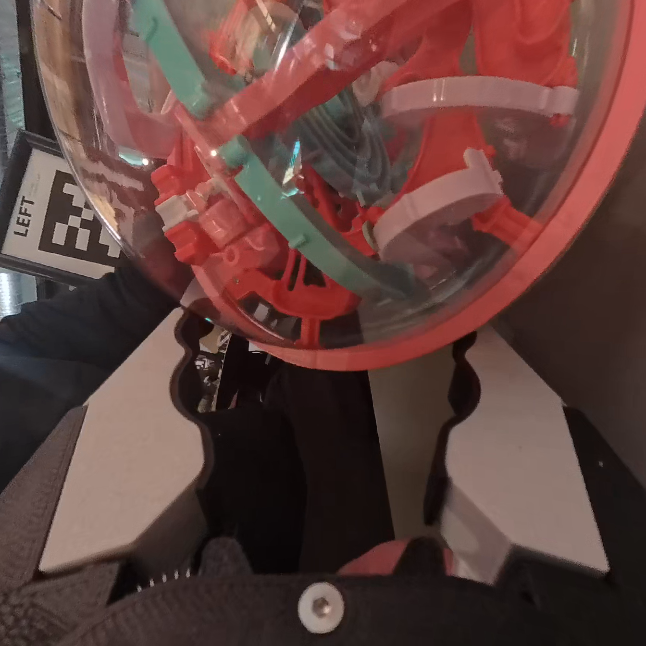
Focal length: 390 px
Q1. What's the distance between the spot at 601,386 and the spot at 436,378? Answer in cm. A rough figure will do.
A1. approx. 8 cm

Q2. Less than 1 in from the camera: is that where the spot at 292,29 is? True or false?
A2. false

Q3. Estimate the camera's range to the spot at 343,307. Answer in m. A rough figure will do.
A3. approx. 0.10 m

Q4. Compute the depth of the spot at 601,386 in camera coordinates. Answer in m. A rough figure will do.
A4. approx. 0.10 m

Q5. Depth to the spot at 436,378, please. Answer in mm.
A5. approx. 181 mm

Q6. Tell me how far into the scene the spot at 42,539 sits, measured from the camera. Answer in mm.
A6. approx. 59 mm

